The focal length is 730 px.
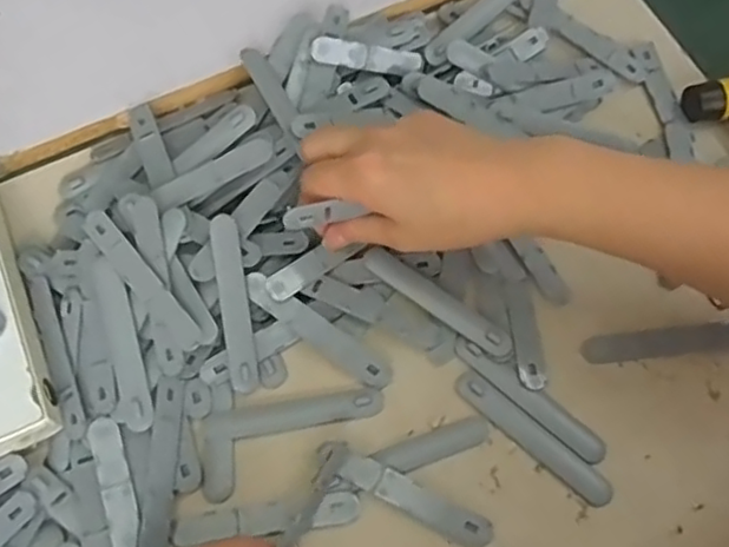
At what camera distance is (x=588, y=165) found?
0.329 m

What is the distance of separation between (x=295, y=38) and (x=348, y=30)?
0.033 meters

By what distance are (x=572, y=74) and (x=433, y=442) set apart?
0.817 feet

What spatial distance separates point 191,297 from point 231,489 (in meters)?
0.103

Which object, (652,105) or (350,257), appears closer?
(350,257)

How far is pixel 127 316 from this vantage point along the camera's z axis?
0.389m

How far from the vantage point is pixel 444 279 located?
414 millimetres

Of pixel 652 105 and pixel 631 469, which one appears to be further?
pixel 652 105

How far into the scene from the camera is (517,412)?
38.7 centimetres

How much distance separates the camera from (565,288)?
1.365ft

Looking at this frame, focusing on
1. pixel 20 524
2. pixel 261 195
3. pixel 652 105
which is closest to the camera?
pixel 20 524

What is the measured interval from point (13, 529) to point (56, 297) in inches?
4.75

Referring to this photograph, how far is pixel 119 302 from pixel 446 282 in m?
0.180

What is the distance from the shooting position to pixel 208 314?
39.5 centimetres

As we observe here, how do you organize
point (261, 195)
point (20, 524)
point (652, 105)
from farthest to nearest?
point (652, 105) → point (261, 195) → point (20, 524)

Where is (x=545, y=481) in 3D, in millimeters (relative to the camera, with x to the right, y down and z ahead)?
(93, 107, 374)

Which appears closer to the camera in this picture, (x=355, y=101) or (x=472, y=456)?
(x=472, y=456)

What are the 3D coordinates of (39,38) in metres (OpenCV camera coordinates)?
(-0.210, -0.152, 0.471)

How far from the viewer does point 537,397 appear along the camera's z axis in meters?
0.390

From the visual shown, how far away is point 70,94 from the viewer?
45.0 cm

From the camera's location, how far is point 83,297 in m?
0.394

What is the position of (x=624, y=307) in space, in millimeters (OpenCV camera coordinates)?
(146, 19, 410)

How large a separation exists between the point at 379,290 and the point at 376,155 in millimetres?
88
